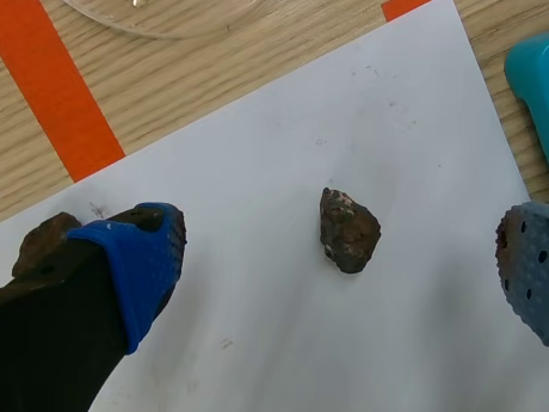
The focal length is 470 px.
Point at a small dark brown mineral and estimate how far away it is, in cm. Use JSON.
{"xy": [350, 231], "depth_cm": 14.5}
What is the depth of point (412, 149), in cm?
15.8
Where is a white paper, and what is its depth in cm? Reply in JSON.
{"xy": [289, 379], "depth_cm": 17.3}
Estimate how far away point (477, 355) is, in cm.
17.4
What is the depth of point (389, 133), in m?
0.157
